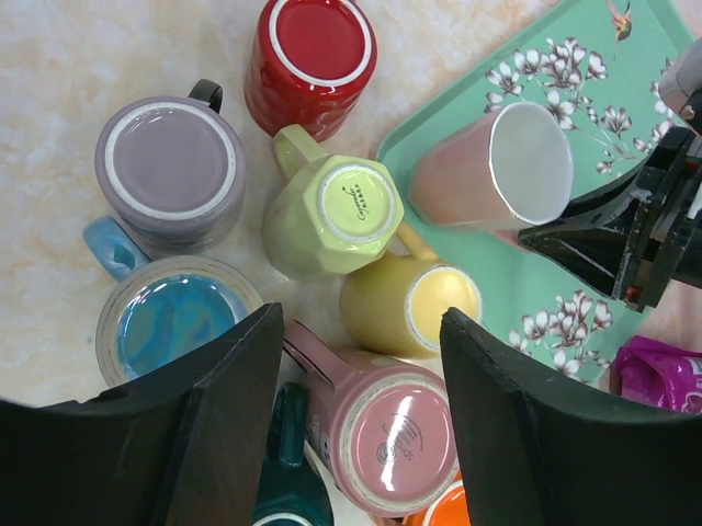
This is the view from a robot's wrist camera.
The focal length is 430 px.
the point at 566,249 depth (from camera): 30.6 centimetres.
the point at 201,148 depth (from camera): 25.0 centimetres.
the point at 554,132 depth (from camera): 29.6 centimetres.
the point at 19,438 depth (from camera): 4.2 centimetres.
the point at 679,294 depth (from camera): 48.1 centimetres.
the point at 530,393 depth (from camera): 7.6 centimetres.
